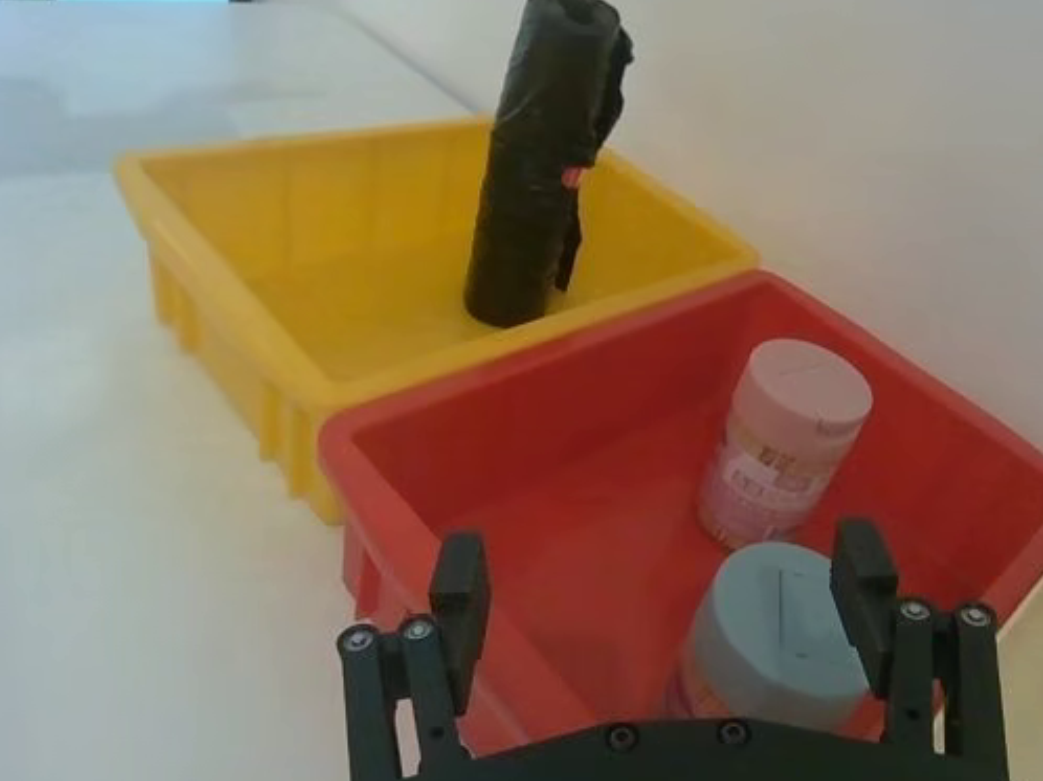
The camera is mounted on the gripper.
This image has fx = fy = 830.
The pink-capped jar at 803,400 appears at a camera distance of 30.0 centimetres.
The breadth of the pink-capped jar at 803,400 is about 4.5 centimetres.
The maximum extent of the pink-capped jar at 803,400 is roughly 8.8 centimetres.
